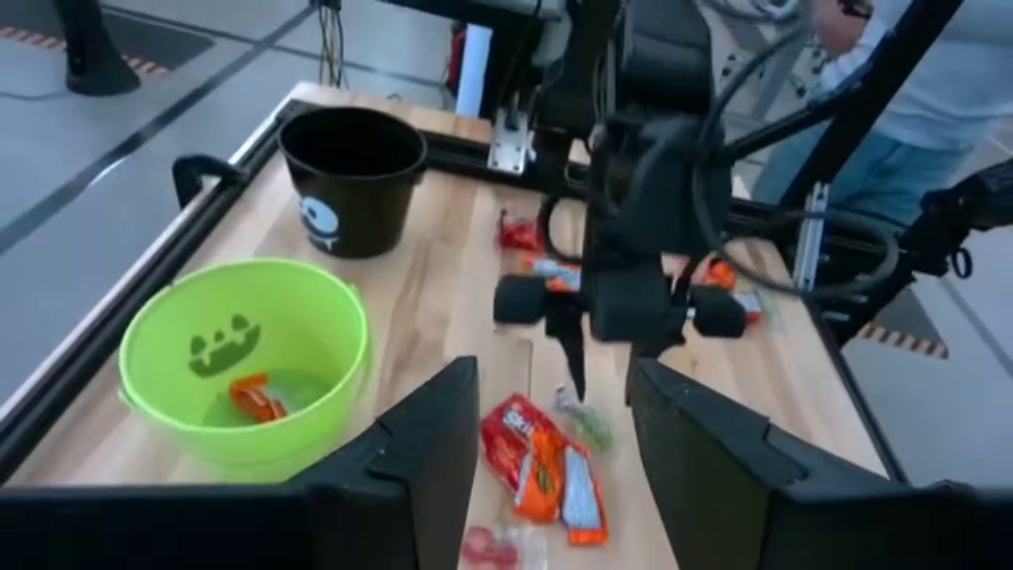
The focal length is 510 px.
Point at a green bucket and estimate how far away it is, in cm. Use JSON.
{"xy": [258, 315], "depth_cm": 41.0}
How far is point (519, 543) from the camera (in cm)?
38.3
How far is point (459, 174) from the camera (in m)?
0.727
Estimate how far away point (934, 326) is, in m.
2.213
